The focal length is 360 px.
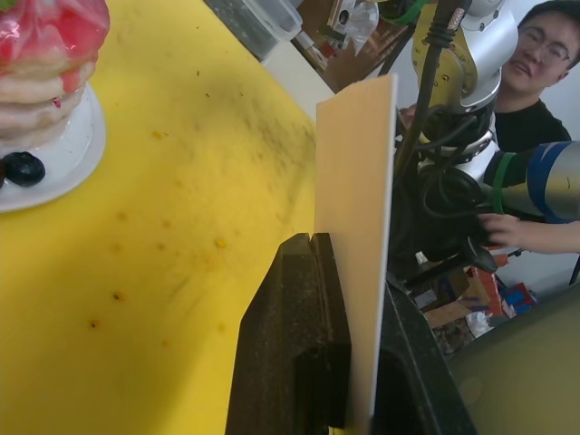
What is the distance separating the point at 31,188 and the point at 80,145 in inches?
1.25

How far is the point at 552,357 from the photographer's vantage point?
18.4 centimetres

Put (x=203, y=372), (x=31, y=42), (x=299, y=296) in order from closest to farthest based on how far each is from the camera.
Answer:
1. (x=299, y=296)
2. (x=31, y=42)
3. (x=203, y=372)

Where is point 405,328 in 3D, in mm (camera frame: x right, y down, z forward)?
(20, 19, 62)

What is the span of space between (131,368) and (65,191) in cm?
7.0

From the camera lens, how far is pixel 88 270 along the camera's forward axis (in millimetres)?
135

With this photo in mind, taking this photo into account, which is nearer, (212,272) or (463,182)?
(212,272)

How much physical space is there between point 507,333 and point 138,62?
0.28 metres

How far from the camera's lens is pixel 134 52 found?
226mm

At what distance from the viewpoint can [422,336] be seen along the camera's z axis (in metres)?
0.06

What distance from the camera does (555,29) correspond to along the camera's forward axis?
848 mm

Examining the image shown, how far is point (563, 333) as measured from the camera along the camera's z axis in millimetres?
187

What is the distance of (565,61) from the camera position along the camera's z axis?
87.1 centimetres

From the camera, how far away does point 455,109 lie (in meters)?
0.28

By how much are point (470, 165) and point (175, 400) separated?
12.63 inches

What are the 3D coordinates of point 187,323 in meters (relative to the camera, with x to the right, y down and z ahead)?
(-0.044, 0.045, 0.153)

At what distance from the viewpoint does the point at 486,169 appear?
13.65 inches

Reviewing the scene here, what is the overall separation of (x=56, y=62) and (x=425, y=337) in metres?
0.13

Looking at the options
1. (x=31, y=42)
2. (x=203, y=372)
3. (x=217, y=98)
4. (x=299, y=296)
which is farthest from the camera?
(x=217, y=98)

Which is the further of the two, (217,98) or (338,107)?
(217,98)

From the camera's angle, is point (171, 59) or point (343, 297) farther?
point (171, 59)

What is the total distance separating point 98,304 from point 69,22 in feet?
0.31

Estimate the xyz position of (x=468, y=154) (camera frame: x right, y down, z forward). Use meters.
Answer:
(0.161, -0.057, 0.323)
